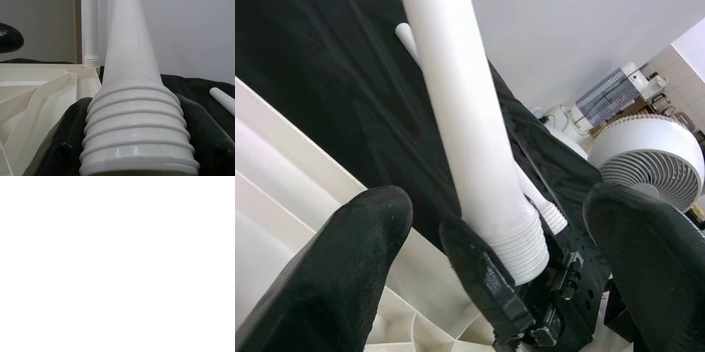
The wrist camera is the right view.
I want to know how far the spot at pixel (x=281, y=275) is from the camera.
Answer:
6.0 centimeters
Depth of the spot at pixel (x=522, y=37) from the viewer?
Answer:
79.6 centimeters
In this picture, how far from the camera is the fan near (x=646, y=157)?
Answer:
65.0 centimeters
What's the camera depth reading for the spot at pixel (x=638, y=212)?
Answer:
7.4 centimeters
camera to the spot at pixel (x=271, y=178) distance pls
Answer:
18.4 centimeters
